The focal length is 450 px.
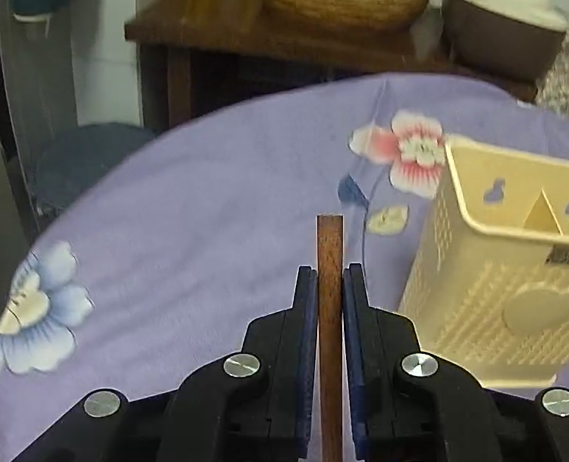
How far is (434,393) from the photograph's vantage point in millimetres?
73

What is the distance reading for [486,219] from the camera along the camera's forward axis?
0.257 metres

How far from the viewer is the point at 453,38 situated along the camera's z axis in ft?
2.351

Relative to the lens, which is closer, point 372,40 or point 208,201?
point 208,201

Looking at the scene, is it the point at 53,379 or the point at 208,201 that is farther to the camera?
the point at 208,201

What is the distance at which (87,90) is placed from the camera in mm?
920

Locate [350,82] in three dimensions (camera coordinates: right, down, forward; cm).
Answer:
(8.7, -19.6, 57.1)

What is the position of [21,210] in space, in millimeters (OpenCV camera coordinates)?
(-534, -23, 806)

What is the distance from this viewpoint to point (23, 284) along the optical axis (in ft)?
0.981

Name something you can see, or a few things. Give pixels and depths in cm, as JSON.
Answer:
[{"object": "holder", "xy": [539, 260], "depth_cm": 19.1}, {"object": "table", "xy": [197, 230], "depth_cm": 37.5}, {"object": "chopstick", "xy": [330, 252], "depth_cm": 12.5}]

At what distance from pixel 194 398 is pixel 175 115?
87.9 centimetres

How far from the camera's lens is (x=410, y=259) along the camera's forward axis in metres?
0.370

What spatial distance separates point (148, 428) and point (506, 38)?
0.778 m

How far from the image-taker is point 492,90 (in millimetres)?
610

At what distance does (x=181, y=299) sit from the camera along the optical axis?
325mm

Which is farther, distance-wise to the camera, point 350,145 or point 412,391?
point 350,145

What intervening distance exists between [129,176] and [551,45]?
71.4 centimetres

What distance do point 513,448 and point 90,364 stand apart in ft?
0.907
